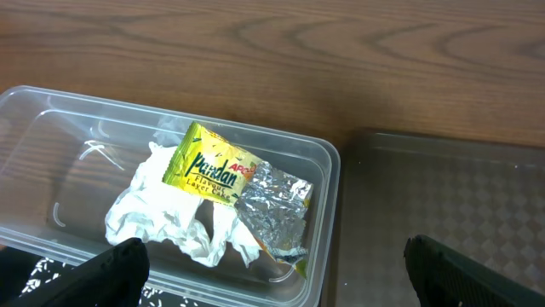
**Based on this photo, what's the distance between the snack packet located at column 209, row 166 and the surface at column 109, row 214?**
11.7cm

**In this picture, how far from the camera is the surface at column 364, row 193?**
29.9cm

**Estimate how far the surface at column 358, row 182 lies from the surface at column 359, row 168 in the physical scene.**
1.7cm

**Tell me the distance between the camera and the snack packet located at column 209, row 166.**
24.1cm

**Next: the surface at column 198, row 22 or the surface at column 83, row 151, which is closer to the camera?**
the surface at column 83, row 151

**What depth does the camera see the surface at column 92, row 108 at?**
26.9cm

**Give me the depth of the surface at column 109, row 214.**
26.6cm

